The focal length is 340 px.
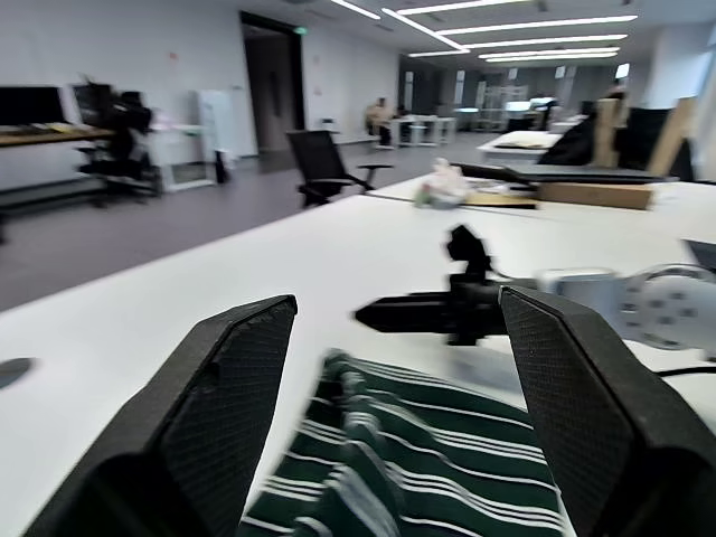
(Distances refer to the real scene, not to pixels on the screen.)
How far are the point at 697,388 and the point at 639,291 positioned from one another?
0.142 metres

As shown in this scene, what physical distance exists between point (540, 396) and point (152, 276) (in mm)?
582

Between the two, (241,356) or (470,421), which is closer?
(241,356)

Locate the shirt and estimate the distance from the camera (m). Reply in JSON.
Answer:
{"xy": [416, 484], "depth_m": 0.229}

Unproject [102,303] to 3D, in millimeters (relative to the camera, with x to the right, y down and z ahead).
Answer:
(-354, 23, 447)

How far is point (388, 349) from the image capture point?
362 millimetres

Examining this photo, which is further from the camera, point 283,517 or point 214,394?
point 283,517

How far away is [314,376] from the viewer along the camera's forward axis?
32.3cm

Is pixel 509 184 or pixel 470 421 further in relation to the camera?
pixel 509 184

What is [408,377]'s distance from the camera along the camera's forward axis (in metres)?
0.315

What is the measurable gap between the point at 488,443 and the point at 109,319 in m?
0.448

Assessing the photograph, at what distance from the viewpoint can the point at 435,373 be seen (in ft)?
1.089

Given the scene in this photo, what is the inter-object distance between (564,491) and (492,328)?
0.861 feet

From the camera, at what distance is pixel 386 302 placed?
13.65 inches

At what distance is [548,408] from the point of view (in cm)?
7.3

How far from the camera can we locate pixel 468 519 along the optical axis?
0.213 meters

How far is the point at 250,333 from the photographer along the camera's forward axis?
7.4 cm

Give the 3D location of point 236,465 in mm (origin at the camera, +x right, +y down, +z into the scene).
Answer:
(-27, 36, 67)
